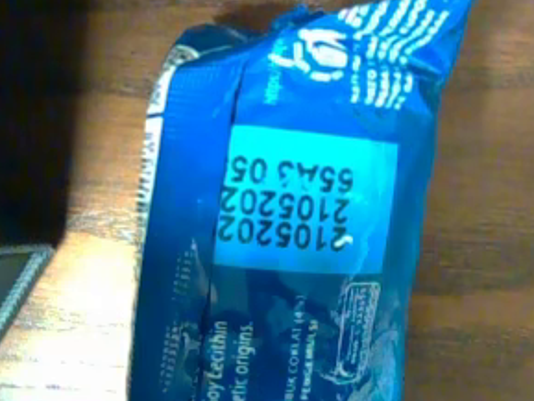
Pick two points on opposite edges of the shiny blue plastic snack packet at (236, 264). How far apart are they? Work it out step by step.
True size ~ 3.7 cm
Opposite edges: (141, 248), (408, 295)
Size in pixels = sqrt((408 - 141)**2 + (295 - 248)**2) = 271 px
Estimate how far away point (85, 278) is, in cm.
12.1
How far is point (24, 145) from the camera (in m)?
0.121
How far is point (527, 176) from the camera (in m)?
0.113
